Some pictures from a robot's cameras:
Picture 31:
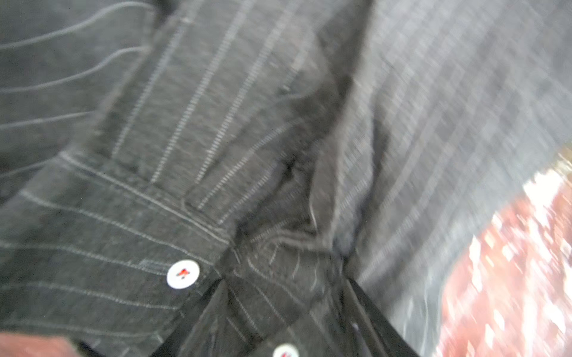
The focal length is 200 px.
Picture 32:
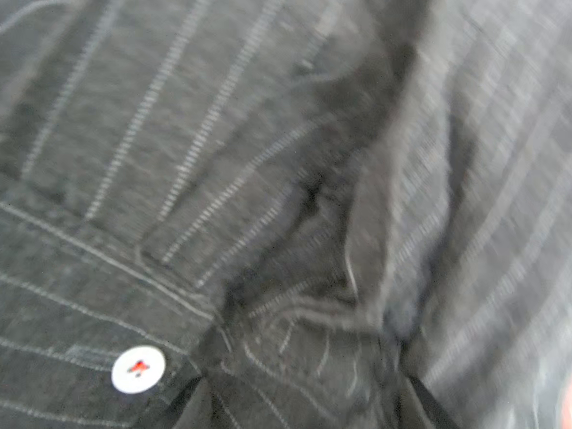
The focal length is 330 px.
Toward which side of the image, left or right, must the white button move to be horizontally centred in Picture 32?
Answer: right
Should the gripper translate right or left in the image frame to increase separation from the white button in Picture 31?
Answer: right
